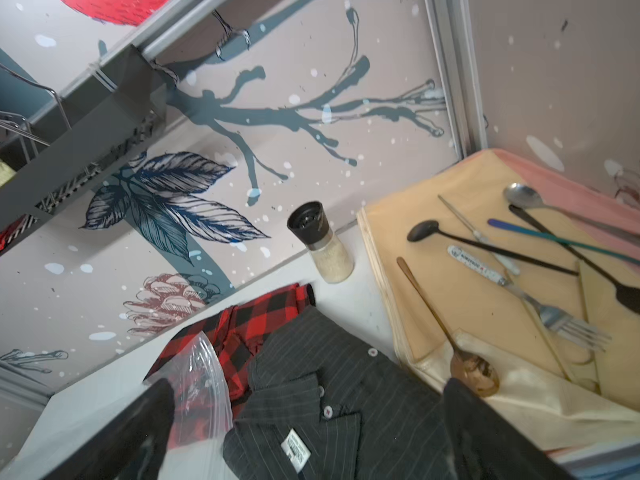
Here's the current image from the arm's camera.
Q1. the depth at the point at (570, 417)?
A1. 9.5 in.

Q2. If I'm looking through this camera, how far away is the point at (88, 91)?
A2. 14.1 in.

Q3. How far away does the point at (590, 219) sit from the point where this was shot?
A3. 13.8 in.

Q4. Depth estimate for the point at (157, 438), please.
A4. 3.3 in.

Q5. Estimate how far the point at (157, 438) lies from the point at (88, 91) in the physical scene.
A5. 18.3 in.

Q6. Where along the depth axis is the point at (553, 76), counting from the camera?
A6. 13.8 in.

